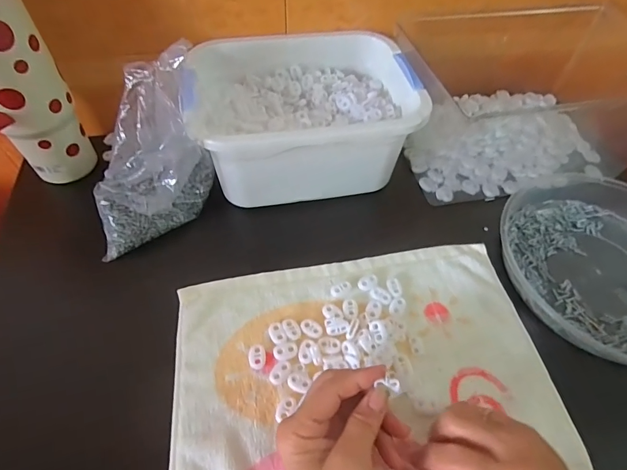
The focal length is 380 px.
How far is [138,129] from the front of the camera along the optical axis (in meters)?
0.394

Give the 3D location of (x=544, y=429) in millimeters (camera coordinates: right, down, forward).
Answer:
(195, 165, 321)

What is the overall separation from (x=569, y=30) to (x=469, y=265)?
0.390 metres

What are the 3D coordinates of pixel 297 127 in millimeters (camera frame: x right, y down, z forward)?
(-18, -116, 406)

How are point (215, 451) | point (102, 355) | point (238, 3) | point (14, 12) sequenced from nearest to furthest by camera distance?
1. point (215, 451)
2. point (14, 12)
3. point (238, 3)
4. point (102, 355)

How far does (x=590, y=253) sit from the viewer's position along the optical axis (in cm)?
43.8

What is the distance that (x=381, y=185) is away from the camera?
1.547ft

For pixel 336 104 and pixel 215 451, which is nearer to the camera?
pixel 215 451

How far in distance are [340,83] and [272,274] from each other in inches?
10.10

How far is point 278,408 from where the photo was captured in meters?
0.320

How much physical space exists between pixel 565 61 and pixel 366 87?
32.6 cm

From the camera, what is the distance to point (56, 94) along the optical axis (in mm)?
403

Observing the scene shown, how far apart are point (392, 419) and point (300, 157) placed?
26.8 cm

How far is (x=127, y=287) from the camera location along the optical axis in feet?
1.815

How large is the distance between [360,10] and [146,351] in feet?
1.777

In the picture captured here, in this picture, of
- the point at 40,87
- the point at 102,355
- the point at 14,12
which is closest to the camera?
the point at 14,12

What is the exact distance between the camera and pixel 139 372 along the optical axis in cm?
52.6

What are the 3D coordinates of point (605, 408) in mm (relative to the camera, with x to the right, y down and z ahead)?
(271, 160, 351)

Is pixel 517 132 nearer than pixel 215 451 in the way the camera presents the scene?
No

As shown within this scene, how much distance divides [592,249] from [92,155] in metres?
0.627

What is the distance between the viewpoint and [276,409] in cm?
32.2

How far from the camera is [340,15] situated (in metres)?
0.469

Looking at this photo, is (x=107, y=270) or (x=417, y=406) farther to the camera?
(x=107, y=270)
